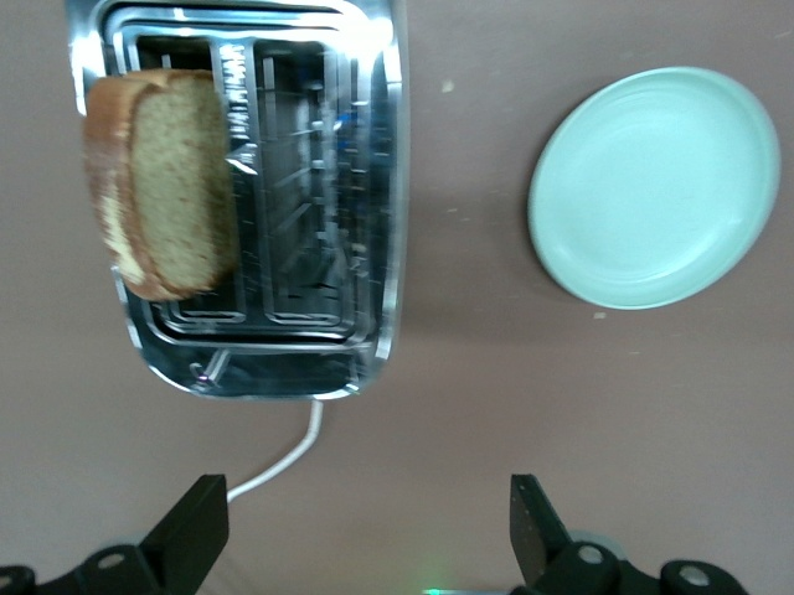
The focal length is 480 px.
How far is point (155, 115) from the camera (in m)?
0.203
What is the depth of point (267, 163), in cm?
23.5
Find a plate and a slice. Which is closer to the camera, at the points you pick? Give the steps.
Plate: at (658, 179), depth ≈ 41.0 cm
Slice: at (155, 139), depth ≈ 20.4 cm
Comparison: 20.4 < 41.0
Closer to the camera: slice
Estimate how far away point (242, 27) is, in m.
0.209
